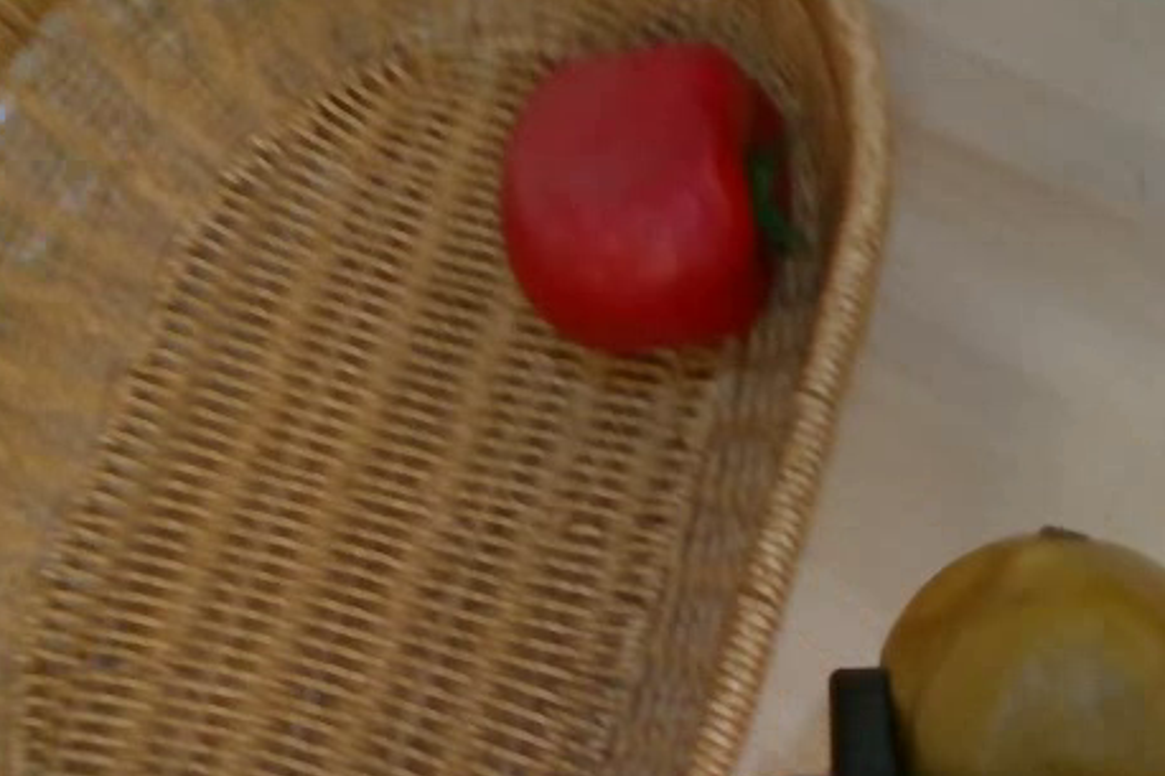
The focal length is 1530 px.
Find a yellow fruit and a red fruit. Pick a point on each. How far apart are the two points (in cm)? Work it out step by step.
Yellow fruit: at (1069, 688), depth: about 16.0 cm
Red fruit: at (644, 187), depth: about 35.4 cm
Difference across the image: about 10.9 cm
Depth difference = 35.4 - 16.0 = 19.4 cm
Straight-line distance = sqrt(difference across the image^2 + depth difference^2) = sqrt(10.9^2 + 19.4^2) = 22.3 cm
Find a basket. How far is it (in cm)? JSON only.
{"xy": [367, 588], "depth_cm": 41.1}
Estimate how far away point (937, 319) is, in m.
0.405
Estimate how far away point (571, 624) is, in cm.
39.4
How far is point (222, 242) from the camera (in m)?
0.450
